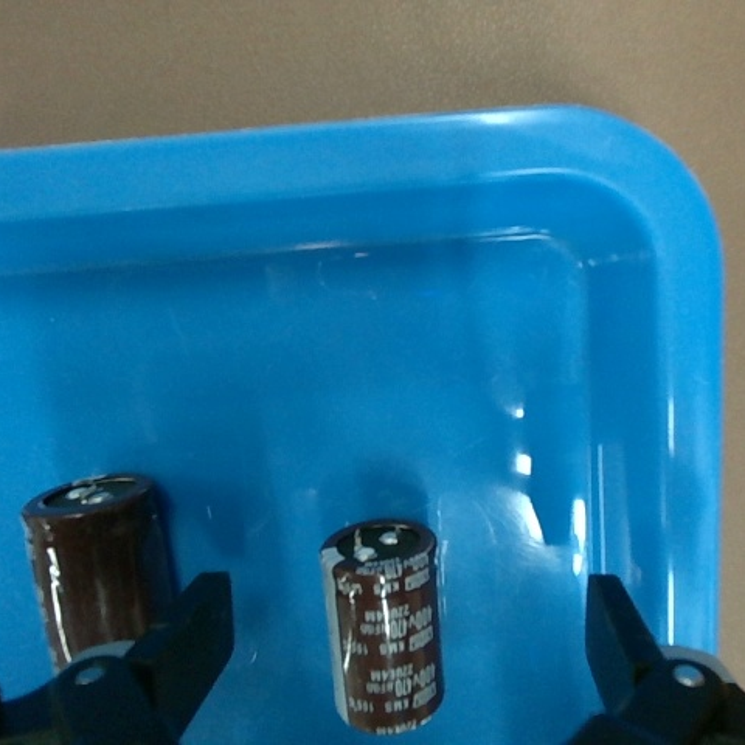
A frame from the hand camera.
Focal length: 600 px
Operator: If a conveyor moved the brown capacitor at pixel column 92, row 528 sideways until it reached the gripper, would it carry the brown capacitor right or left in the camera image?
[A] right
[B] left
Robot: [A]
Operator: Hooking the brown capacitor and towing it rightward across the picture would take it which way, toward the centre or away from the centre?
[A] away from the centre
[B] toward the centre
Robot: [B]
